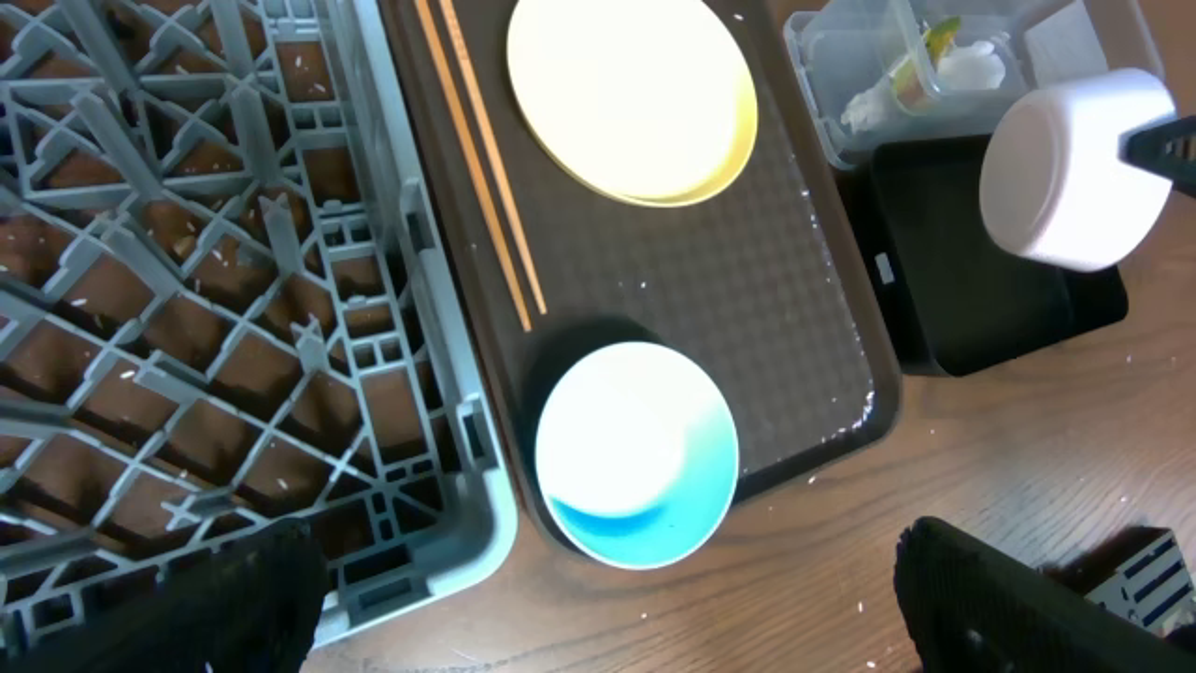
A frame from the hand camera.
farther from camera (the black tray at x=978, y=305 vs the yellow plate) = black tray
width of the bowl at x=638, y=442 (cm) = 11.5
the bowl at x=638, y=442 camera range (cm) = 36.9
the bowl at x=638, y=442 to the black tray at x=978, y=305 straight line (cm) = 35.0
